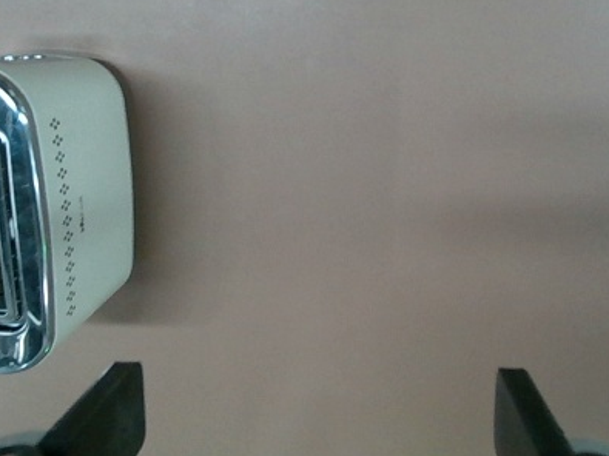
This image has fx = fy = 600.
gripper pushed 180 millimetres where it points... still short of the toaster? Yes
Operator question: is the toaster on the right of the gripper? No
